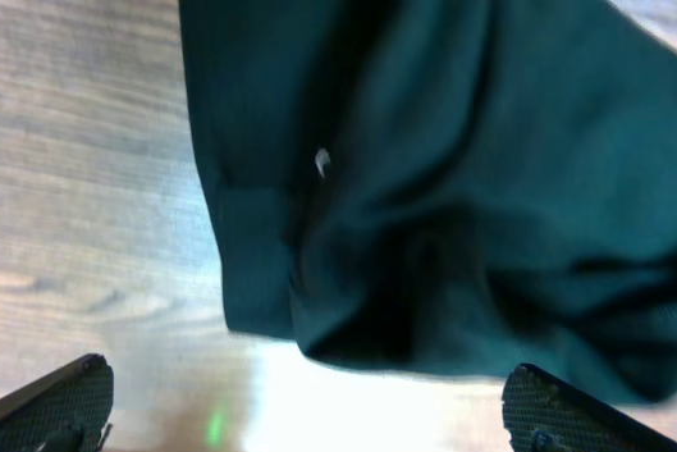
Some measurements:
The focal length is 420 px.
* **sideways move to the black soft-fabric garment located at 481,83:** 4 centimeters to the right
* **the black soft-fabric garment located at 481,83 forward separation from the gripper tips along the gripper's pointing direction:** 4 centimeters
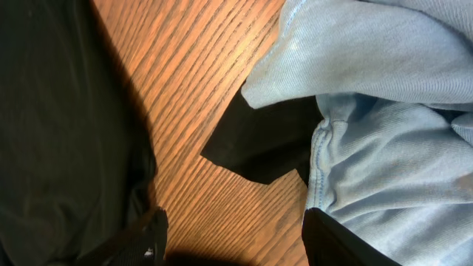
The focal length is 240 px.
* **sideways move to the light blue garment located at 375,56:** 5 centimeters to the right
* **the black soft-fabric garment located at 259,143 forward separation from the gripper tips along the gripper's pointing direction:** 7 centimeters
